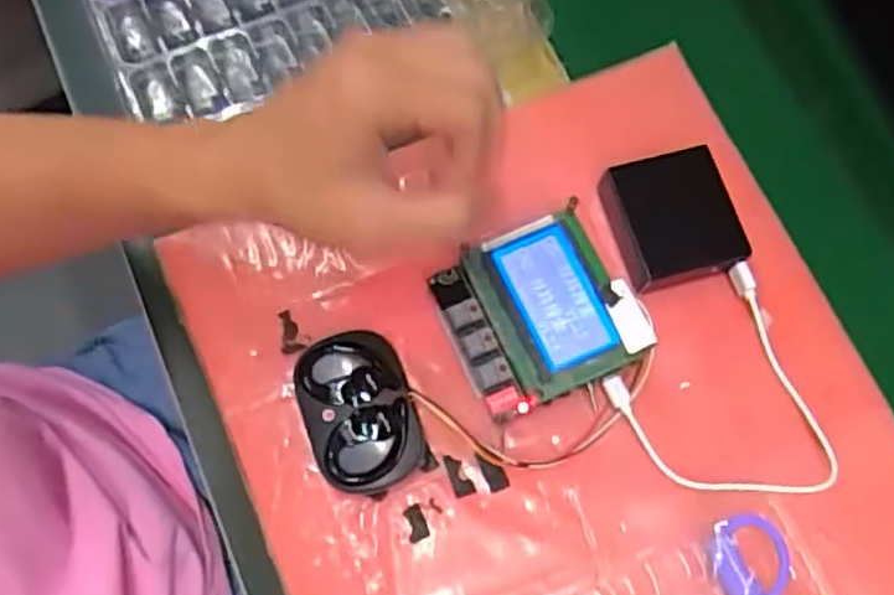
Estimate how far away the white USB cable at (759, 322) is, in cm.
43.6
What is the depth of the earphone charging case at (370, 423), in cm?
43.5
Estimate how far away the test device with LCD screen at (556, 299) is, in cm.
43.6
